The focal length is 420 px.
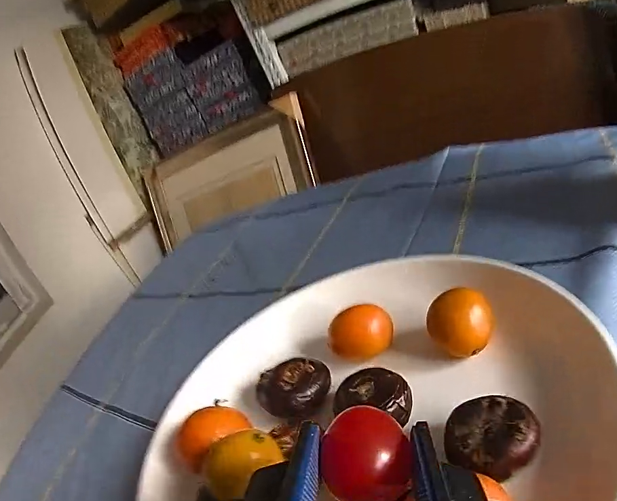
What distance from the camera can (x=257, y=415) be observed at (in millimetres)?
247

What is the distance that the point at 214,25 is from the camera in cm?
137.2

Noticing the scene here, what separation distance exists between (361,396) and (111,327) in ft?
1.427

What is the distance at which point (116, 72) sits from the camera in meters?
1.394

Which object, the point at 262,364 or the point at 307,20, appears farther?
the point at 307,20

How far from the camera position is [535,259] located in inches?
10.65

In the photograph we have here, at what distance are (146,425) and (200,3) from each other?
5.317 ft

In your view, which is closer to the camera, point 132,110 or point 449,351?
point 449,351

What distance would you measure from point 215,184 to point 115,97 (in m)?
0.593

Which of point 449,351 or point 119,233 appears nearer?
point 449,351

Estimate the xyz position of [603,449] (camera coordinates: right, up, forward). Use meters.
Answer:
(0.112, -0.072, 0.116)

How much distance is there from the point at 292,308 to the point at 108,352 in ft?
0.970

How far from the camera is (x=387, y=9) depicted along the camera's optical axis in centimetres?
96.4

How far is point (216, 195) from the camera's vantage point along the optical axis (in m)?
1.317

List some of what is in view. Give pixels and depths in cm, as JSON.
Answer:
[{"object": "red tomato", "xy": [367, 457], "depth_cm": 10.5}]

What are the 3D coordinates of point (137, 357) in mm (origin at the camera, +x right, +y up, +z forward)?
(-186, -106, 412)

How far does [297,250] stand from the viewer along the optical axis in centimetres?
44.9

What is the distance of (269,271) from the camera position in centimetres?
43.5
